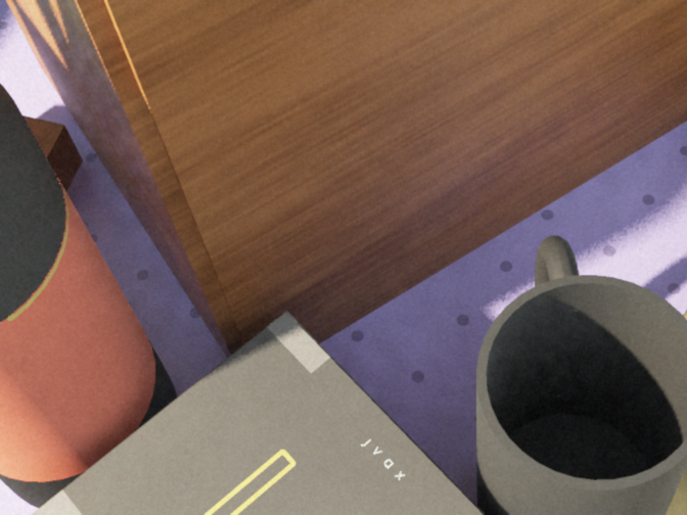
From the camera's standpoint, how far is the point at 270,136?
1.189 ft

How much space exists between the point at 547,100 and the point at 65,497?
0.733 feet

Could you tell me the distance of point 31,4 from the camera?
41.9 centimetres

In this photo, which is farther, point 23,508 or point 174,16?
point 23,508

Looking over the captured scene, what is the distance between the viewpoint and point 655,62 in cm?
46.6

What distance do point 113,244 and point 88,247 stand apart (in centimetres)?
15.3

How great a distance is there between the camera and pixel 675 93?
0.496m

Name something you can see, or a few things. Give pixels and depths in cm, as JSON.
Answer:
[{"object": "mug", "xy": [587, 396], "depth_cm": 44.0}]

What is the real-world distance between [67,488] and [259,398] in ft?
0.231

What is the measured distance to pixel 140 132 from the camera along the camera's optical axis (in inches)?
13.14

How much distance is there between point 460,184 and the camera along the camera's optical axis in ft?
1.482

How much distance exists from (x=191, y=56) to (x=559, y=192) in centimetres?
23.4

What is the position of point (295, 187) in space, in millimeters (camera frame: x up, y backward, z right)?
(23, -391, -16)

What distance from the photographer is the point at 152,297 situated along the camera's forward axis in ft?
1.661

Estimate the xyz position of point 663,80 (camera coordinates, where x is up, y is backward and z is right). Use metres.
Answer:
(0.073, -0.481, 0.132)

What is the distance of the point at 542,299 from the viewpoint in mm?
368
